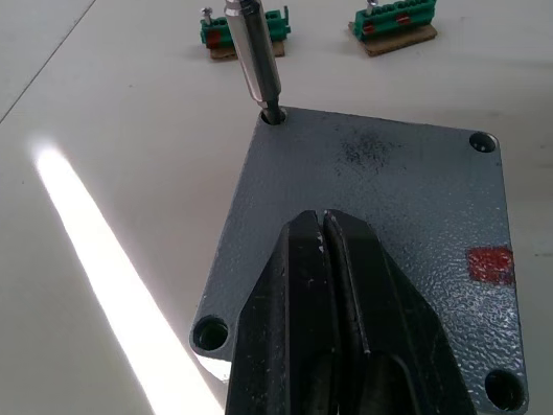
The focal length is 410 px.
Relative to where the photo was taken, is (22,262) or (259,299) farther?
(22,262)

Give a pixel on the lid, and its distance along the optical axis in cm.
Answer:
(386, 182), 11.4 cm

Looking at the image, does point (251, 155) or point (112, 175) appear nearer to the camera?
point (251, 155)

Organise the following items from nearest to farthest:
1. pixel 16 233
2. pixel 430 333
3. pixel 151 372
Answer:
pixel 430 333, pixel 151 372, pixel 16 233

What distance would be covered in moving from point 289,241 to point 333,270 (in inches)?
0.42

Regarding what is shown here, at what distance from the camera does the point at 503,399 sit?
85 mm

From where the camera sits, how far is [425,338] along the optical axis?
0.209ft

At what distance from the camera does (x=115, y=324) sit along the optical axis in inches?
5.81

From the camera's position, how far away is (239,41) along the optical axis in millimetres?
104

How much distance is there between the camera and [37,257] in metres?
0.16

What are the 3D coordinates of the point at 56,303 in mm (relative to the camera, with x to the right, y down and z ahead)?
(-80, 35, 151)

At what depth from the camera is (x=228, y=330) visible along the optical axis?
92mm

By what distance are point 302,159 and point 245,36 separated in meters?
0.04

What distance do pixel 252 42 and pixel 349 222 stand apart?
52 mm

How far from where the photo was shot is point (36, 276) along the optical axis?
0.16m

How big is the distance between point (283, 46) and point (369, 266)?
7.29 inches

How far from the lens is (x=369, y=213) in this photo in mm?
109

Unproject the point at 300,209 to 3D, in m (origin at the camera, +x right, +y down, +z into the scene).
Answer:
(0.006, 0.000, 0.110)
